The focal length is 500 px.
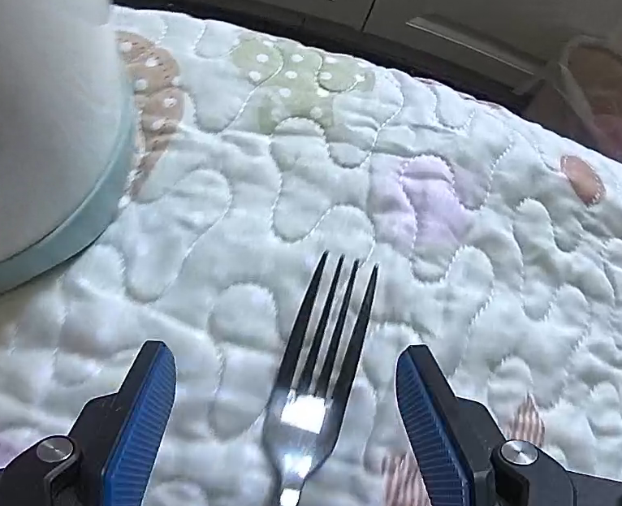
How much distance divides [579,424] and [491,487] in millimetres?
119

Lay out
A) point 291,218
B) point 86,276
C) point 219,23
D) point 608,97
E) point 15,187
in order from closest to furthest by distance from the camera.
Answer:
point 15,187
point 86,276
point 291,218
point 219,23
point 608,97

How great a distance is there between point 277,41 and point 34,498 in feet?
0.605

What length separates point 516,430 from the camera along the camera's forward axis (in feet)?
0.514

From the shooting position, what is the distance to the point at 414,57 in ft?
2.788

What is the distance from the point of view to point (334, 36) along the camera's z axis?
0.843 meters

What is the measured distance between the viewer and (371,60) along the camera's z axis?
0.876 m

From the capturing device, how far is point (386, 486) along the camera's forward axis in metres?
0.141

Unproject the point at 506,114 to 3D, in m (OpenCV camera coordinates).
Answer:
(0.087, -0.060, 0.203)

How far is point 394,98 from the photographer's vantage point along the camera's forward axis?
0.189 m

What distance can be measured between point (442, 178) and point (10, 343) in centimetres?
15.7

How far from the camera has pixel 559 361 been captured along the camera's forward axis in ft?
0.557

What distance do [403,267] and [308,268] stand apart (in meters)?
0.032

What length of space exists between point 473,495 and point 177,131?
0.145m

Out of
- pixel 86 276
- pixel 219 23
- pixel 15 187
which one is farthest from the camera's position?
pixel 219 23

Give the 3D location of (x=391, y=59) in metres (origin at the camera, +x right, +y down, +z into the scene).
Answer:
(0.152, -0.354, 0.868)

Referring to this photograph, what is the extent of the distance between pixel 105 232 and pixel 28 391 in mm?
56

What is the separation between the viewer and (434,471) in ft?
0.292

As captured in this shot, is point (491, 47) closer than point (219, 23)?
No

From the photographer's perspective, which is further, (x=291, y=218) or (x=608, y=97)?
(x=608, y=97)

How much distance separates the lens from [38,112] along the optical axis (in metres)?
0.092

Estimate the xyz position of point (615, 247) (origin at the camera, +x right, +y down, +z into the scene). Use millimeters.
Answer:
(134, -2, 191)

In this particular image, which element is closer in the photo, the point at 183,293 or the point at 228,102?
the point at 183,293
